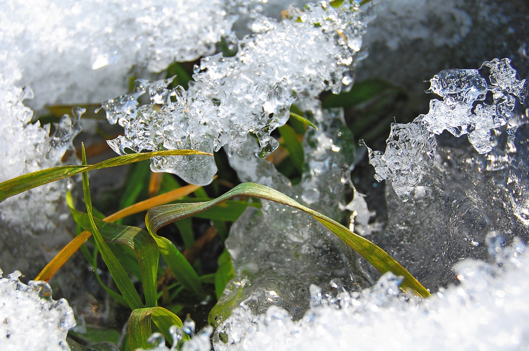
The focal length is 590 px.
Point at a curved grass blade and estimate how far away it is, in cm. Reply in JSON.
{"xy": [280, 197], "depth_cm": 18.4}
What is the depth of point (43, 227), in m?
0.224
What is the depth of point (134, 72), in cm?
23.8
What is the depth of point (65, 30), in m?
0.228
